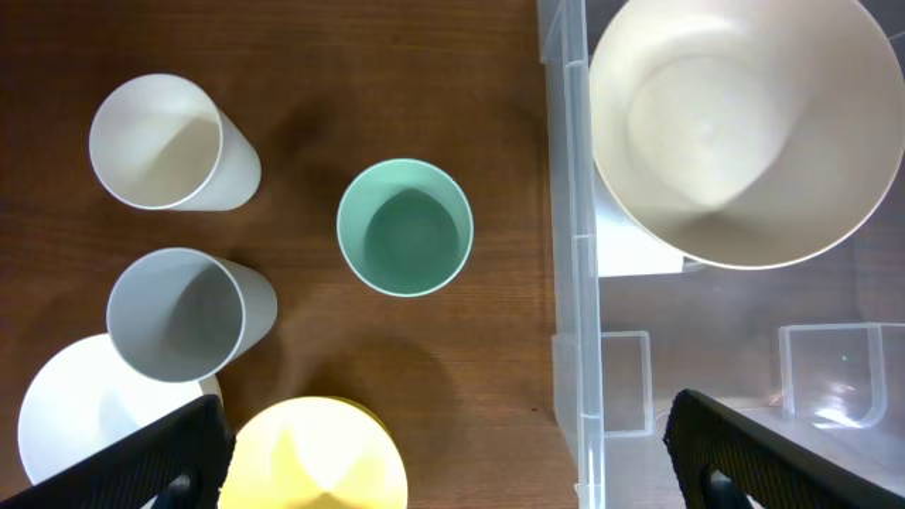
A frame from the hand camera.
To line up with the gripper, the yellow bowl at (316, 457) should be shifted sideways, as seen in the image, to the right.
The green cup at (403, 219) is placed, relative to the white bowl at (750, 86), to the left in this shot.
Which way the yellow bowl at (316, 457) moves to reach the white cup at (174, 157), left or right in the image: left.
